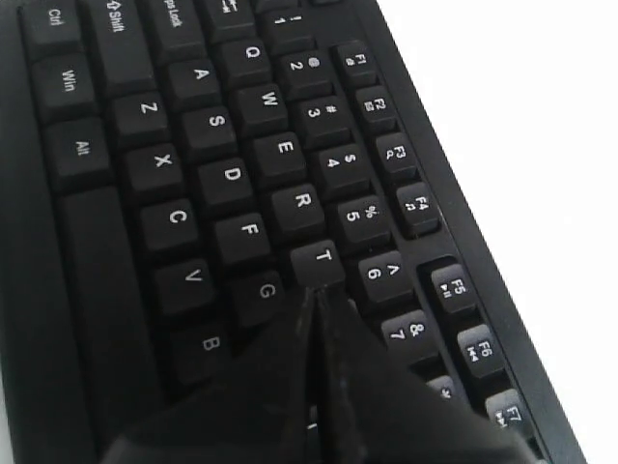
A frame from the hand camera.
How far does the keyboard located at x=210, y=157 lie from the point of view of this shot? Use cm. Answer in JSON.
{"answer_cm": 15.0}
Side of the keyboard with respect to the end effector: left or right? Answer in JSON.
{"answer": "left"}
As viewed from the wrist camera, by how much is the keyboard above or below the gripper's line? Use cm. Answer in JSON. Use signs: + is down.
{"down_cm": -3.8}
